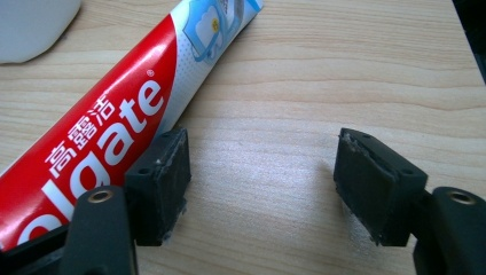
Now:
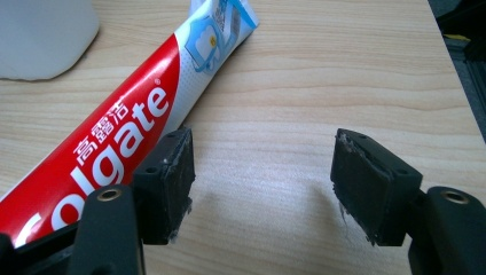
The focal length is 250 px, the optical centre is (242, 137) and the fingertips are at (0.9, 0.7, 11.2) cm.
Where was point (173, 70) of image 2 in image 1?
[169, 59]
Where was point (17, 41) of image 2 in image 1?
out of view
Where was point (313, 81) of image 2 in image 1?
[324, 74]
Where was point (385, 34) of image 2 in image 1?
[402, 23]
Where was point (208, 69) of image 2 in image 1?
[208, 58]
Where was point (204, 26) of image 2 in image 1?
[206, 7]
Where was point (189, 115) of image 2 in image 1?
[186, 110]
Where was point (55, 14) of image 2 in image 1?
out of view
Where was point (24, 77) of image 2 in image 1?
out of view
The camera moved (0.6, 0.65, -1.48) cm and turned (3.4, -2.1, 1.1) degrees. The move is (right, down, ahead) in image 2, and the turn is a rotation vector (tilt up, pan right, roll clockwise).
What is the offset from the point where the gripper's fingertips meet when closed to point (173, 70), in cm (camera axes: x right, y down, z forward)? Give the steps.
Match in image 1: (169, 59)
Lens distortion: small
With the camera's turn undone = (169, 59) rotated by (-3.4, 2.1, -1.1) degrees = (179, 77)
Parallax in y = 77 - 70 = 7 px, too small to triangulate
Depth ~ 10.7 cm
Right of the camera = (x - centre x) * depth / focal length = (173 - 242) * 10.7 / 250 = -3.0 cm
Down from the camera = (y - centre y) * depth / focal length = (70 - 137) * 10.7 / 250 = -2.9 cm
From the fingertips = (right, down, depth) - fingertips = (-3.0, -2.9, 10.7) - (0.9, 0.7, 11.2) = (-3.9, -3.6, -0.5) cm
Would the fingertips close on that exact spot? no
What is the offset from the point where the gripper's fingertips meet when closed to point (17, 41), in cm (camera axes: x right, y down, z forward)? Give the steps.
Match in image 1: out of view, so can't triangulate
Depth ~ 13.4 cm
Right of the camera = (x - centre x) * depth / focal length = (17 - 242) * 13.4 / 250 = -12.1 cm
Down from the camera = (y - centre y) * depth / focal length = (41 - 137) * 13.4 / 250 = -5.1 cm
From the fingertips = (right, down, depth) - fingertips = (-12.1, -5.1, 13.4) - (0.9, 0.7, 11.2) = (-13.0, -5.8, 2.2) cm
Would the fingertips close on that exact spot? no
